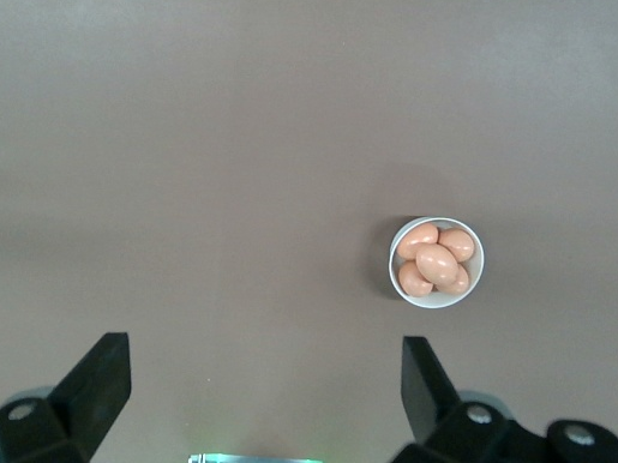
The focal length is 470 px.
> Which way, right or left, should the egg near [426, 232] be pushed, as seen from the camera, to bring it to the middle of the picture?
Options: left | right
left
> Would the bowl near [437, 300] be in the half of this photo touching the neighbouring image if the neighbour went on the right?
Options: yes | no
yes
